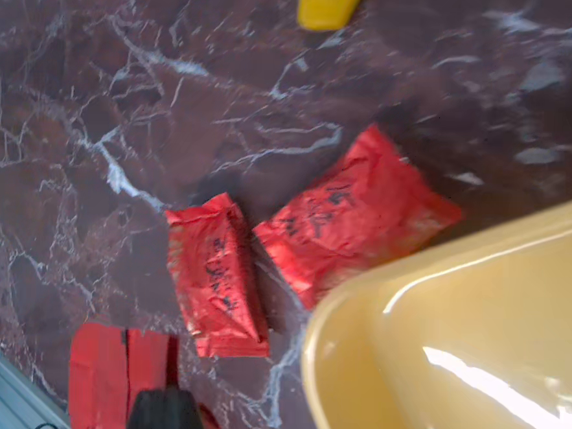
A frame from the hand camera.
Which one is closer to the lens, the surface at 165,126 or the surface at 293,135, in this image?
The surface at 293,135
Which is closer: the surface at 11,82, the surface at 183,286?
The surface at 183,286
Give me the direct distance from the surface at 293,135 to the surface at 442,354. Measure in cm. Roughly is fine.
Approx. 13 cm
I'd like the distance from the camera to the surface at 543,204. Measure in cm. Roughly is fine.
Approx. 23 cm
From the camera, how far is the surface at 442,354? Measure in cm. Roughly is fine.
Approx. 26 cm
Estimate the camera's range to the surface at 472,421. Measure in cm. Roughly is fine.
Approx. 26 cm
